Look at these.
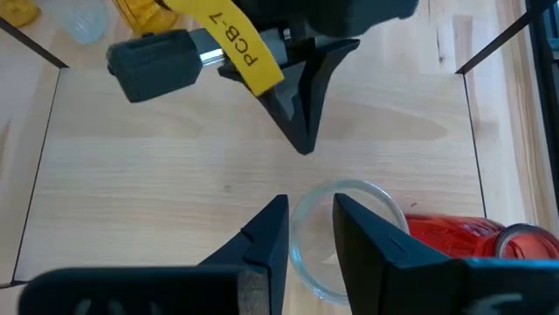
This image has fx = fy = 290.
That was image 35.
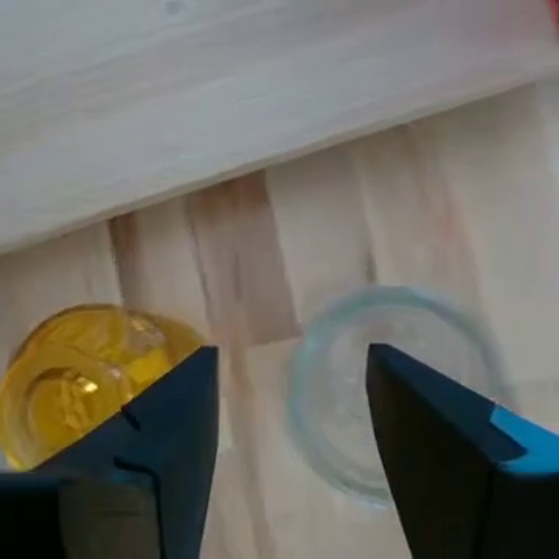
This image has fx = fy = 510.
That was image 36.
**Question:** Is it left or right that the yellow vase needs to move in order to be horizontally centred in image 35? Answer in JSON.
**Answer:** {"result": "right"}

